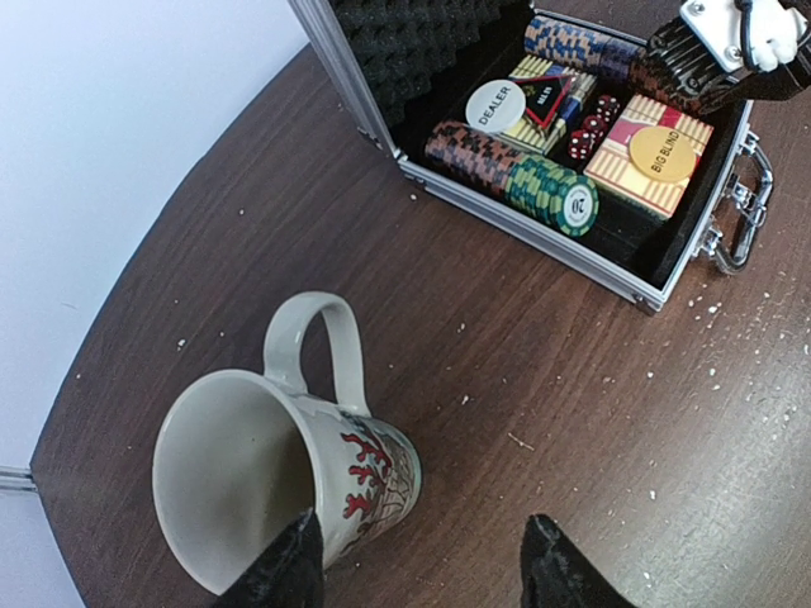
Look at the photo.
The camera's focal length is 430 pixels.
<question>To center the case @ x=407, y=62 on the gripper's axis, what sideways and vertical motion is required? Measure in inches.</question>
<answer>The move is 0.4 in to the left and 5.5 in up.</answer>
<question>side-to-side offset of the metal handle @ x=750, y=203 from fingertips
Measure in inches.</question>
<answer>I'd say 8.6 in to the right.</answer>
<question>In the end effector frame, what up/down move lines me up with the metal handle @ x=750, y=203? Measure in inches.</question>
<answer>A correction of 2.6 in up.</answer>
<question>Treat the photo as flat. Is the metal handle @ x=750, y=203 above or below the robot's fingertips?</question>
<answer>The metal handle @ x=750, y=203 appears above the robot's fingertips in the photo.</answer>
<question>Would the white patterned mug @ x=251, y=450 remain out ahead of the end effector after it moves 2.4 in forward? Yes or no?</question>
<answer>yes</answer>
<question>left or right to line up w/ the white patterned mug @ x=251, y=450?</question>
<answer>left</answer>
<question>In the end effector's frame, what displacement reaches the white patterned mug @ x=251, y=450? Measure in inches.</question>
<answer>The fingertips will meet the white patterned mug @ x=251, y=450 after a gripper-frame move of 3.6 in to the left, 2.7 in down and 4.0 in forward.</answer>
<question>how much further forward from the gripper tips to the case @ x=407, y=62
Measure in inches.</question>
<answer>Something like 9.6 in.</answer>
